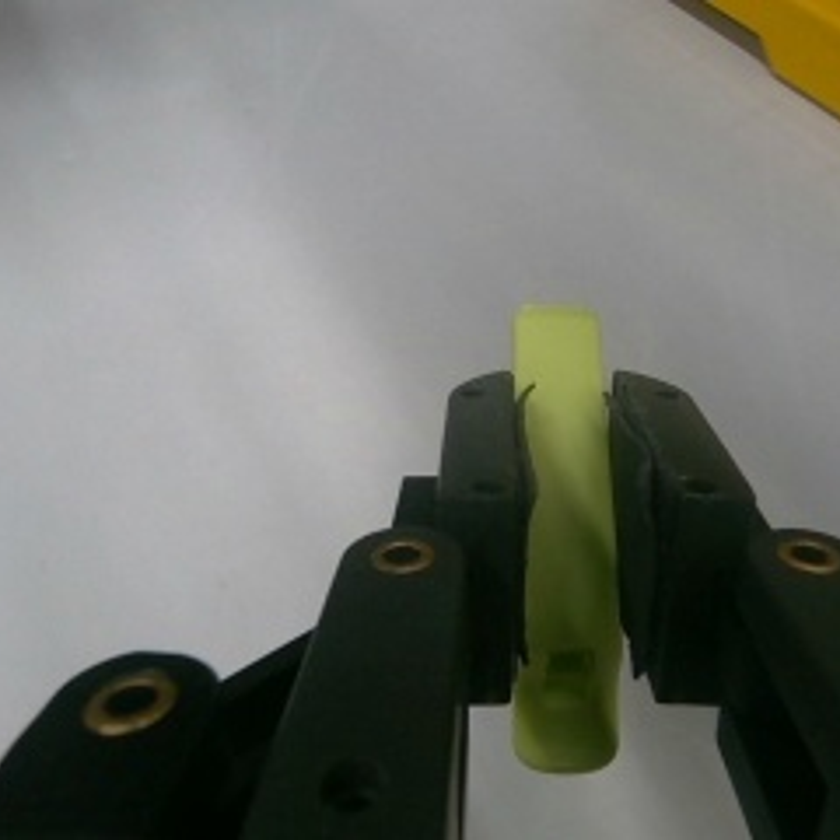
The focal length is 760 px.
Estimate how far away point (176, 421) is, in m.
0.17
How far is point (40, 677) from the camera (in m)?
0.14
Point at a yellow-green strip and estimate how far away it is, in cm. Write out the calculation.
Pixel: (565, 526)
Opposite edges: (567, 309), (567, 771)
Size in pixels = 771 − 309 = 462 px
Real size ≈ 5.5 cm
Distance from the camera = focal length × real size / size in pixels = 760 × 5.5 / 462 = 9.0 cm
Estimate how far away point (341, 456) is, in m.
0.16
